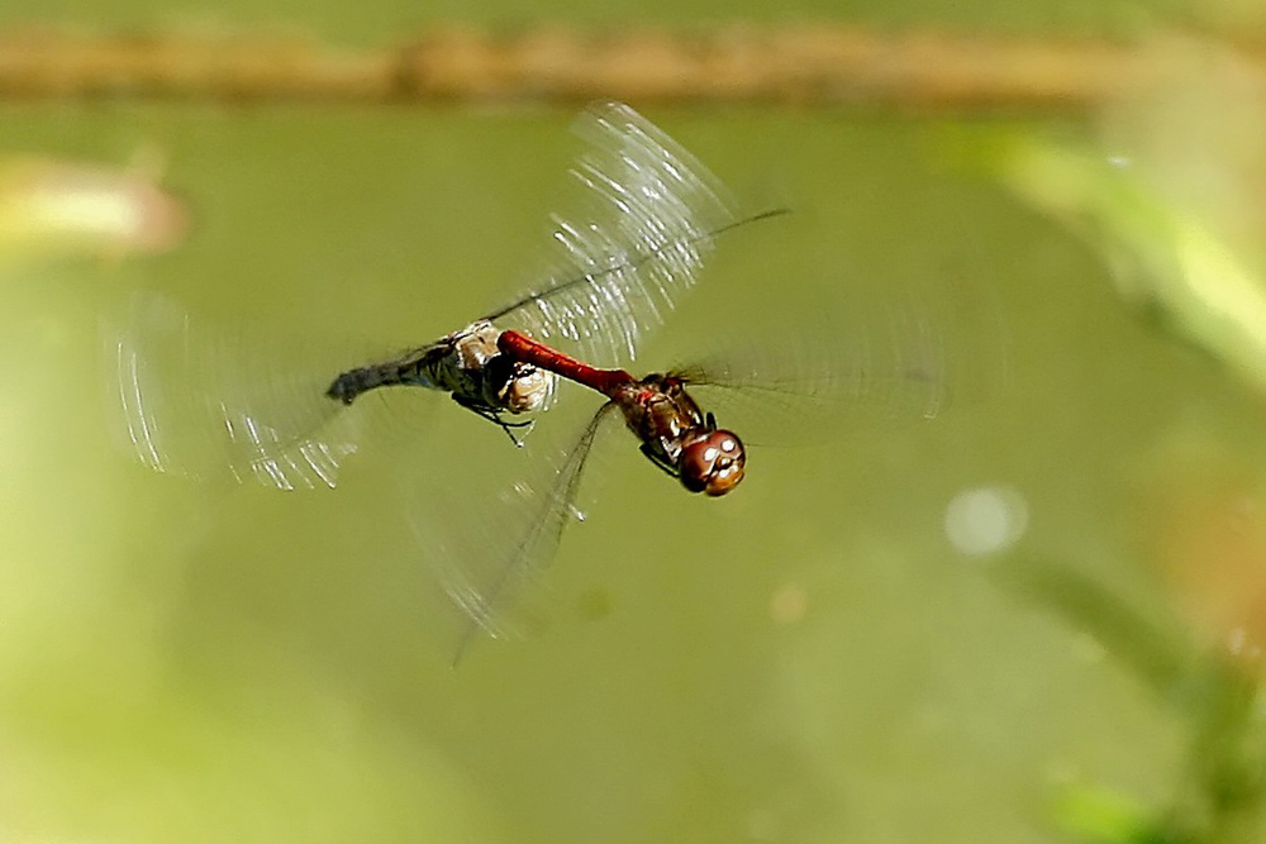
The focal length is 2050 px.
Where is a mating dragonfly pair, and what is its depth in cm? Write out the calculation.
Position in the image: (514, 363)
Endpoints: (128, 439), (926, 351)
Span in pixels = sqrt((926 - 128)**2 + (439 - 351)**2) = 803 px
Real span ~ 8.2 cm
Depth = focal length * real span / span in pixels = 2050 * 8.2 / 803 = 20.9 cm
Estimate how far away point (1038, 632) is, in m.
0.278
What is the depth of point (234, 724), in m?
0.277
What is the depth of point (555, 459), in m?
0.207
